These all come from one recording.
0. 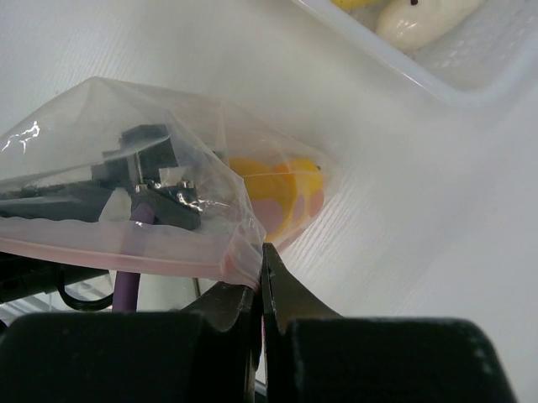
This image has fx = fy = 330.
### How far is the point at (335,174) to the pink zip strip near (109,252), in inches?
around 10.6 inches

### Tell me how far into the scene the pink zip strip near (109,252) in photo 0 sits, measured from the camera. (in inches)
around 4.4 inches

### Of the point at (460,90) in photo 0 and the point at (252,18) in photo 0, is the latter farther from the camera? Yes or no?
yes

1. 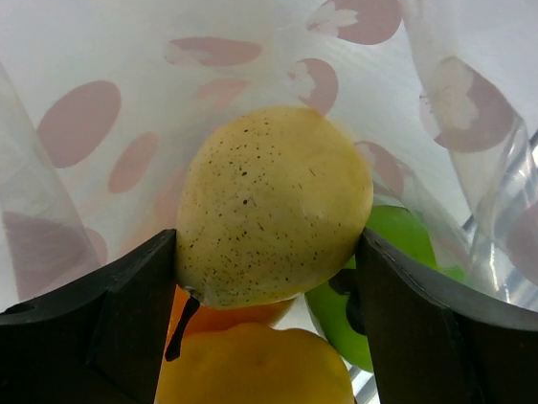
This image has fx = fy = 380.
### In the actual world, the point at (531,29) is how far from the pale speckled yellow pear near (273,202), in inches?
around 7.7 inches

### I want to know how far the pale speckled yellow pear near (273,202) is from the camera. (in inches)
around 4.7 inches

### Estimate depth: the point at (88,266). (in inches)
around 9.2 inches

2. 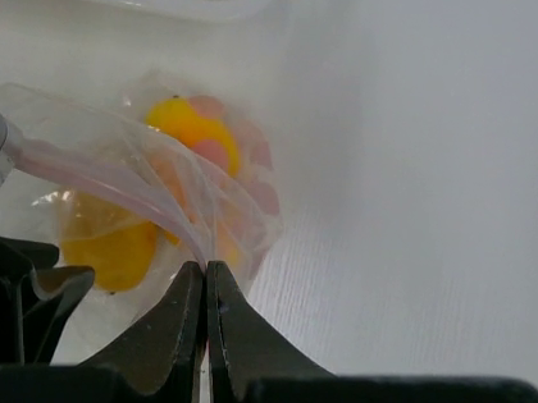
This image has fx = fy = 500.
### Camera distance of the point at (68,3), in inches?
around 14.1 inches

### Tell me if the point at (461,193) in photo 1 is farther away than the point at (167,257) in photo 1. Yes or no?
yes

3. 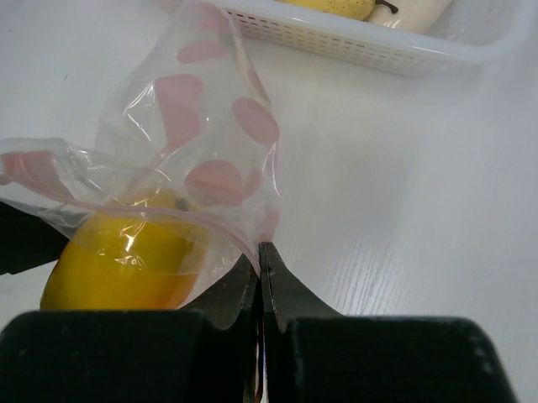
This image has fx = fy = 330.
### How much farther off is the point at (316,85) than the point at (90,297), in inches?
around 7.7 inches

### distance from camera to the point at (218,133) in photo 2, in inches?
around 14.0 inches

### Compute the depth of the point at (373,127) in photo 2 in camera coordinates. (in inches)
around 15.6 inches

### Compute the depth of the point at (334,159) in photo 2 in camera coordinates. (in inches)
around 15.3 inches

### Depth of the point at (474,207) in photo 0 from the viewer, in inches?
around 14.1 inches

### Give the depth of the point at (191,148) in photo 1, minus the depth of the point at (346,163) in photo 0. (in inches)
-4.9 inches

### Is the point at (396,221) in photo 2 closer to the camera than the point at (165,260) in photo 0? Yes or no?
no

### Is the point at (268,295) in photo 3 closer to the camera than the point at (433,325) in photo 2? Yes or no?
yes

